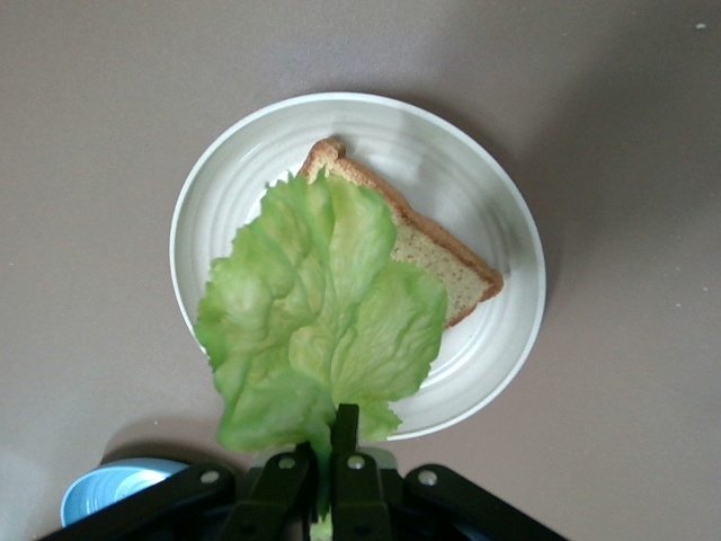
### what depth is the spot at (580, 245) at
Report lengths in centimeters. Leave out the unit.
22.3

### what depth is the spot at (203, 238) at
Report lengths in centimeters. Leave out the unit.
23.8

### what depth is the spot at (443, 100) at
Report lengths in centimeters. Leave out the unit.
20.8

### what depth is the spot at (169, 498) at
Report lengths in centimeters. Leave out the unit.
10.1

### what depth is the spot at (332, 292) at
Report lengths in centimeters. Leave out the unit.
13.7

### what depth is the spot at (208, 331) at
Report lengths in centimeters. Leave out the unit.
13.0

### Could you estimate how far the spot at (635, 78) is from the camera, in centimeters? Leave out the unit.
18.9

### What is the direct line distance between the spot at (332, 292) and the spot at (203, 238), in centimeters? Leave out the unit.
13.0

